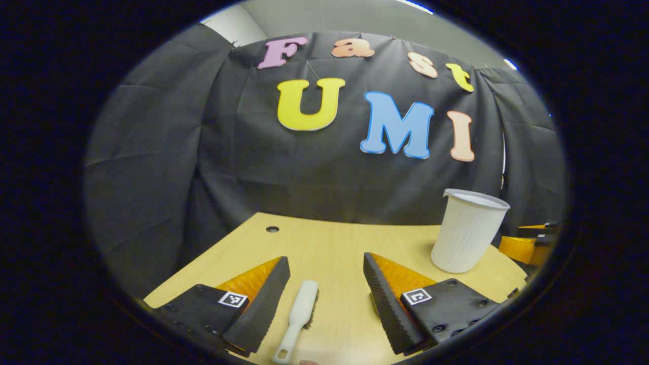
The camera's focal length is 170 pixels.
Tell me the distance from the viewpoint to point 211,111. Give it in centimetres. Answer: around 54.5 centimetres
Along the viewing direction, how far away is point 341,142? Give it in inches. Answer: around 21.5 inches
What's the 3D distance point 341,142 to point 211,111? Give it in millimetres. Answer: around 626 millimetres
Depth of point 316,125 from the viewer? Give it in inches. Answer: around 21.1 inches
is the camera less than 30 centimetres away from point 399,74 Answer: no
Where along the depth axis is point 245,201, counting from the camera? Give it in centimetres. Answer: around 61.3 centimetres
